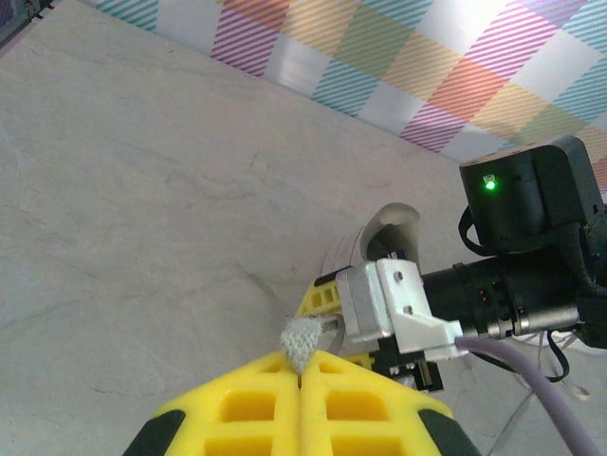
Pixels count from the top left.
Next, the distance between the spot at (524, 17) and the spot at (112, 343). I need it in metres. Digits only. 0.635
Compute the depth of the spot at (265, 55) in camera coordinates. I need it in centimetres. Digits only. 58.0
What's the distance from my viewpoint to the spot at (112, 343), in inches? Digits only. 12.8
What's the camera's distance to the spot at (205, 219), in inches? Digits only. 16.8
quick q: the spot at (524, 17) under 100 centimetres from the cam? yep
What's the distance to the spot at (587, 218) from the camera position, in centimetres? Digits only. 20.5
